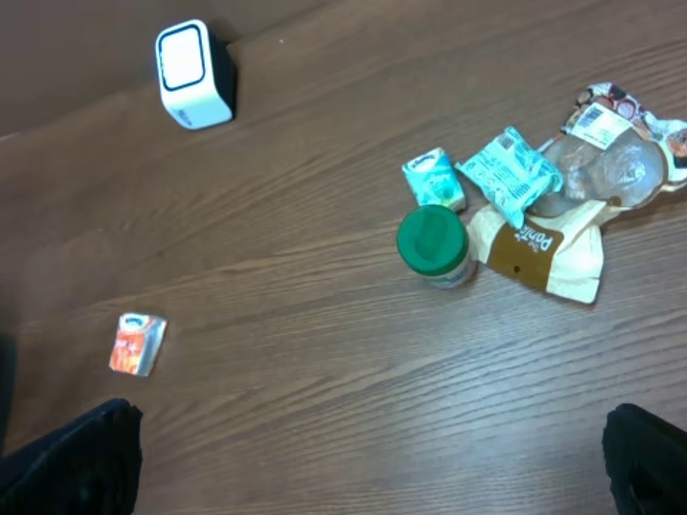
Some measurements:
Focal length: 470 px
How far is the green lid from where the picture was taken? Approximately 0.436m
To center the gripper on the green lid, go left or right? Right
